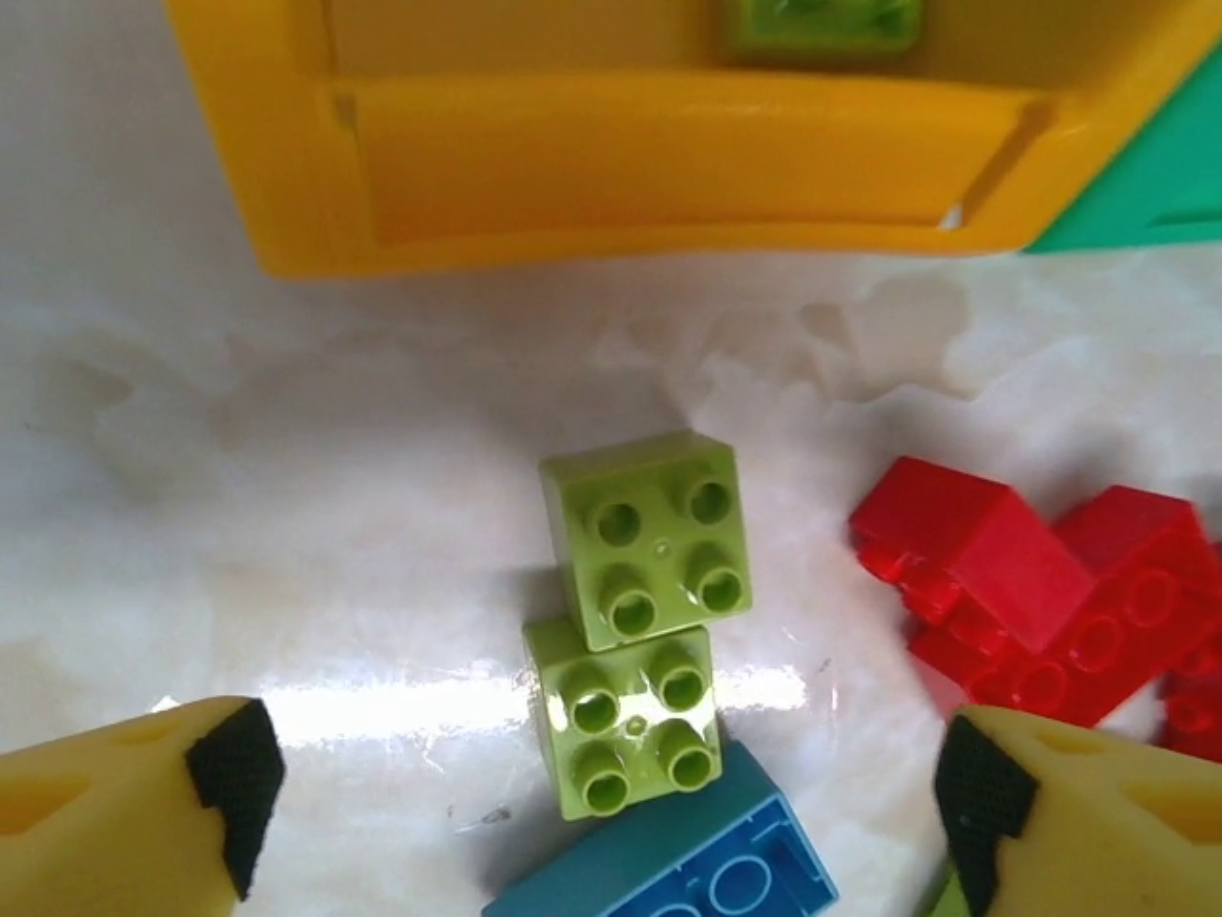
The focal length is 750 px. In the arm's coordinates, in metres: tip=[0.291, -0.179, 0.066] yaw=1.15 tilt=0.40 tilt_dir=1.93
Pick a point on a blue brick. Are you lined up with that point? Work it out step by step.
Blue brick: pixel (715, 851)
Going straight down, the gripper lands at: (522, 592)
Error right in the image ≈ 0.035 m
Error up in the image ≈ -0.050 m
Image right, in the arm's axes = (cos(yaw), sin(yaw)) = (cos(1.15), sin(1.15)) = (0.408, 0.913)
Image up, in the arm's axes = (-sin(yaw), cos(yaw)) = (-0.913, 0.408)
Move = error right × image right + error up × image up = 0.035 × (0.408, 0.913) + (-0.050) × (-0.913, 0.408) = (0.060, 0.012) m
Target = tip + move = (0.291, -0.179) + (0.060, 0.012) = (0.351, -0.167) m
Distance to move = √(0.060² + 0.012²) = 0.061 m
Lined up (within 0.02 m)? 0.061 ≥ 0.02, so no
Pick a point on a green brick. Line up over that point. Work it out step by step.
Green brick: pixel (646, 516)
Going straight down, the gripper lands at: (522, 592)
Error right in the image ≈ 0.018 m
Error up in the image ≈ 0.019 m
Image right, in the arm's axes = (cos(yaw), sin(yaw)) = (cos(1.15), sin(1.15)) = (0.408, 0.913)
Image up, in the arm's axes = (-sin(yaw), cos(yaw)) = (-0.913, 0.408)
Move = error right × image right + error up × image up = 0.018 × (0.408, 0.913) + 0.019 × (-0.913, 0.408) = (-0.010, 0.024) m
Target = tip + move = (0.291, -0.179) + (-0.010, 0.024) = (0.281, -0.155) m
Distance to move = √((-0.010)² + 0.024²) = 0.026 m
Already lined up (within 0.02 m)? 0.026 ≥ 0.02, so no
